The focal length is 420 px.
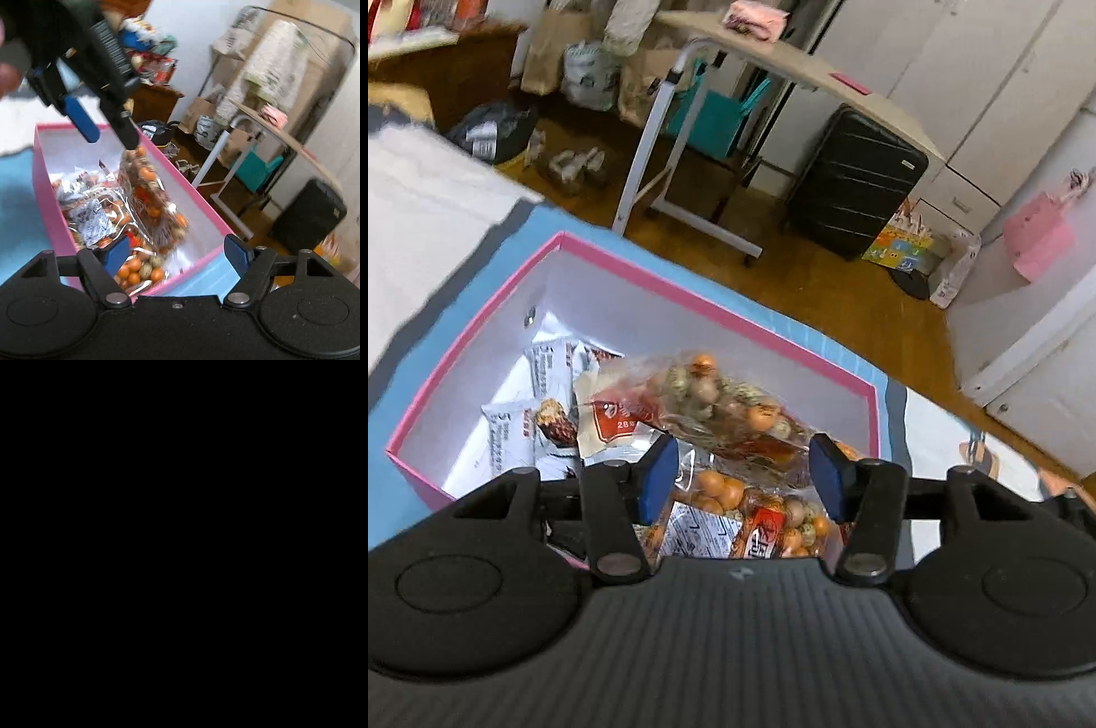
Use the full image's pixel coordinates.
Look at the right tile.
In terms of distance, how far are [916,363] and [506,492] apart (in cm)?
146.6

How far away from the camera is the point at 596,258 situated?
0.949ft

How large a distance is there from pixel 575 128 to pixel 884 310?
1.369 meters

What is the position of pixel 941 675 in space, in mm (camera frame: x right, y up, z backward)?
(26, -39, -36)

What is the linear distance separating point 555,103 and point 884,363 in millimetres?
1610

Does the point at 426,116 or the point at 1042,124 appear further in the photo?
the point at 1042,124

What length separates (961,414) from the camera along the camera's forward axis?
4.349 feet

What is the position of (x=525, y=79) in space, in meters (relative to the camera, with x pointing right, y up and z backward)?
(-0.782, 1.051, -1.153)

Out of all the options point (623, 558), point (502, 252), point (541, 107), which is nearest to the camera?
point (623, 558)

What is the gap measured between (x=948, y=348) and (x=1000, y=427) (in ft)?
1.289

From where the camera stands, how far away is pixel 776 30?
2.242ft

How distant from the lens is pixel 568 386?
30.5cm

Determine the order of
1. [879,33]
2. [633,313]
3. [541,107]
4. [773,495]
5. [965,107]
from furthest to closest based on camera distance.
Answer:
1. [541,107]
2. [965,107]
3. [879,33]
4. [633,313]
5. [773,495]

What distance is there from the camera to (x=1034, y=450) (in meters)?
1.409

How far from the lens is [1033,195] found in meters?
1.254

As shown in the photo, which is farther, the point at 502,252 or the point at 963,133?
the point at 963,133

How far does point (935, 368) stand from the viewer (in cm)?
140.7

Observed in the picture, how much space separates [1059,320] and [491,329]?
4.807 ft

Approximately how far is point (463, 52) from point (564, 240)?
80.9cm

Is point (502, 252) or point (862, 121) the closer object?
point (502, 252)

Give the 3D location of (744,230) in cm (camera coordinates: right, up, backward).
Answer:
(4.5, 46.5, -140.5)

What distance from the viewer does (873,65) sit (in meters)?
1.135

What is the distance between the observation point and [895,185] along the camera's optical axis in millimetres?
1272
